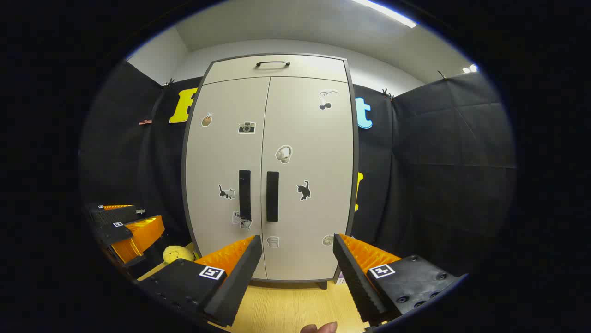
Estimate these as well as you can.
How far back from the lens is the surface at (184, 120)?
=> Approximately 66.5cm
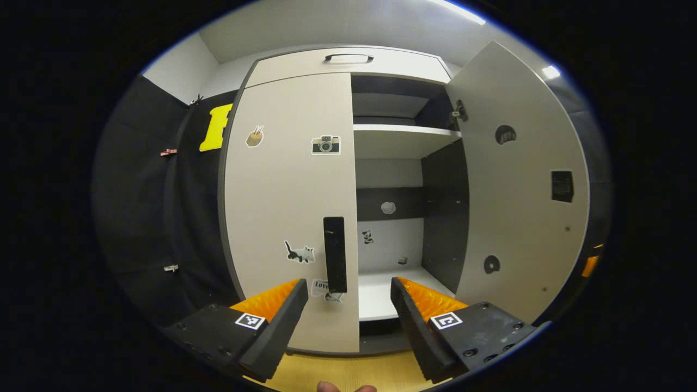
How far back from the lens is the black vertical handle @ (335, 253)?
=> Approximately 24.7cm
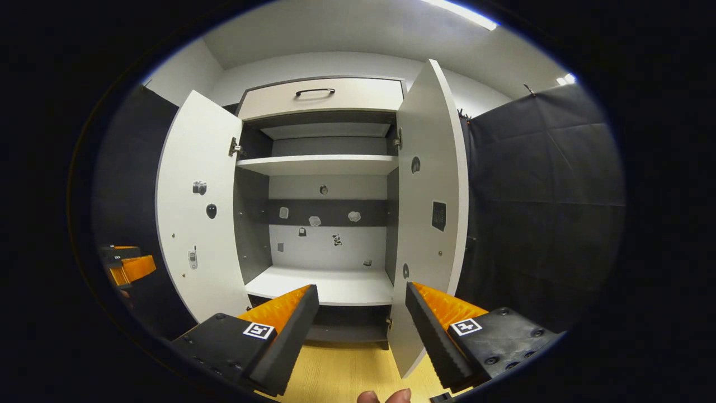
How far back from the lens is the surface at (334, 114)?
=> Approximately 41.2cm
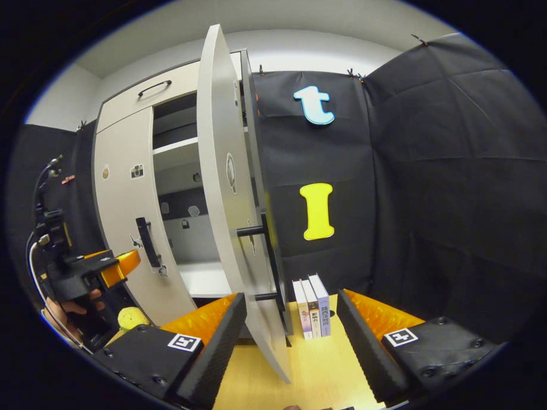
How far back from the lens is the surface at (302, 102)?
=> Approximately 75.1cm
